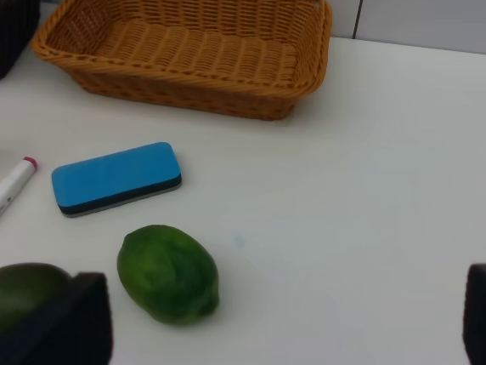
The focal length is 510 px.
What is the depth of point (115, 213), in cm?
45.5
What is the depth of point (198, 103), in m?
0.540
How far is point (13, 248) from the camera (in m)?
0.426
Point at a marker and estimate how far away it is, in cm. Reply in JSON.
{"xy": [18, 177], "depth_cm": 46.7}
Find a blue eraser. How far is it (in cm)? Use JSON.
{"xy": [103, 182], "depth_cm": 45.6}
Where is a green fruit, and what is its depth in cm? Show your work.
Pixel: (168, 275)
Endpoints: (128, 234), (208, 314)
Size in pixels = sqrt((208 - 128)^2 + (314 - 234)^2) = 113 px
Physical size: about 8.5 cm
Depth = focal length * physical size / size in pixels = 510 * 8.5 / 113 = 38.4 cm
